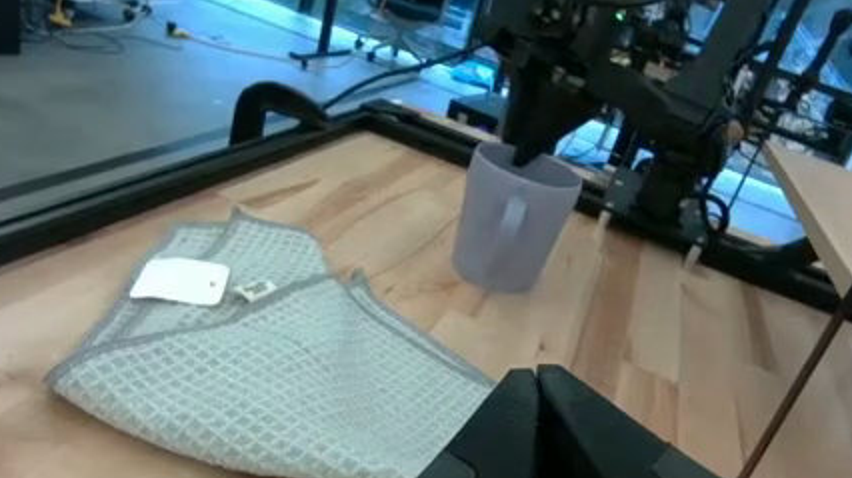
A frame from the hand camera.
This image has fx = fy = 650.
Operator: To set a cup down right next to the cloth at (291, 387), which side of the image should it go on, left or right?
Robot: Left.
Operator: If I push the cloth at (291, 387) from its right side, will it move toward the centre or away from the centre of the photo?
Robot: Away from the centre.
